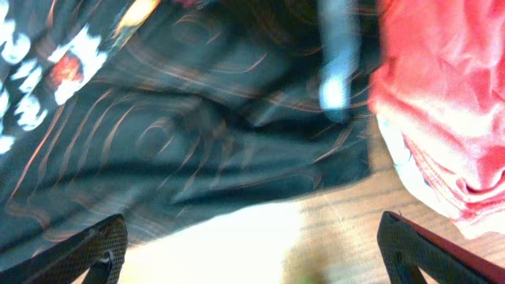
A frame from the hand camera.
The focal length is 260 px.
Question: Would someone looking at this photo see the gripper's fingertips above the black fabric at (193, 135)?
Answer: no

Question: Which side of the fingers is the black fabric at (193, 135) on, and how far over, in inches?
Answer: left by 1.7 in

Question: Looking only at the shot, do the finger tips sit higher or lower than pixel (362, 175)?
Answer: lower

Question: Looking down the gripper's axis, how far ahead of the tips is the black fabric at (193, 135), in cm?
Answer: approximately 10.6 cm

